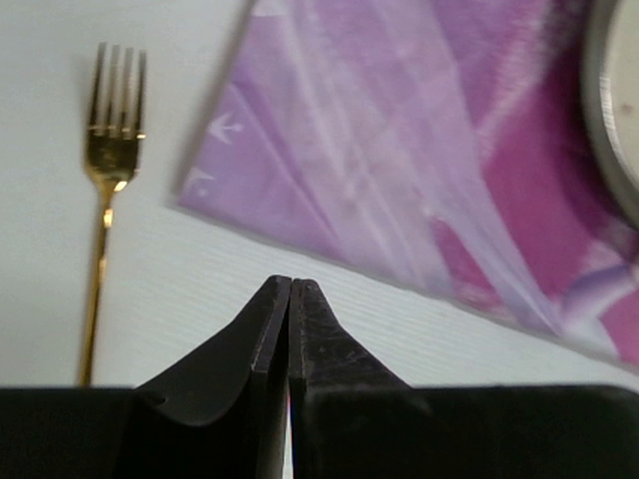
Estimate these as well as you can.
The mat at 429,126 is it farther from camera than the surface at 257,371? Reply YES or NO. YES
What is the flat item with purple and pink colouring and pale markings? A patterned sheet, possibly a placemat.
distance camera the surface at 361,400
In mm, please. 34 mm
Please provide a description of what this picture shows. A gold-coloured fork lies on a white surface beside a purple and pink patterned sheet, with part of a round, rimmed object at the right edge and dark gripper jaws at the bottom.
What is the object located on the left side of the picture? A gold-coloured fork.
